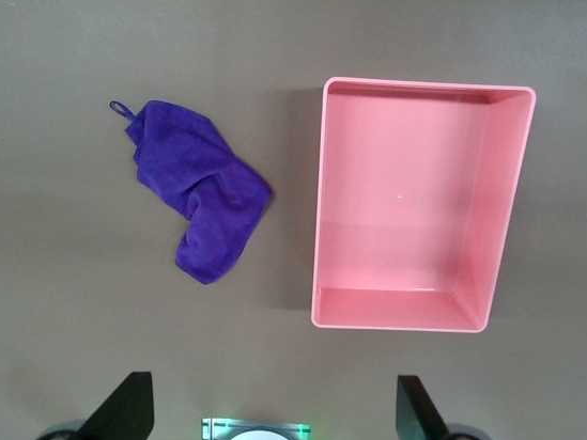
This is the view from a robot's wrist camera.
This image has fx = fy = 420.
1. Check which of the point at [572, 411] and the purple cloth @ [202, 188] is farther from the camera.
the point at [572, 411]
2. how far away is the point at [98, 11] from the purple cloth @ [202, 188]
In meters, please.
0.258 meters
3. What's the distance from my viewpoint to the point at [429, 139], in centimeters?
57.3 centimeters
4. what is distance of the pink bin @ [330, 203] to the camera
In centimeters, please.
60.7 centimeters
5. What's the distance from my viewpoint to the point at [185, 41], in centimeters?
54.8 centimeters
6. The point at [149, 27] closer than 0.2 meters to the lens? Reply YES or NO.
NO
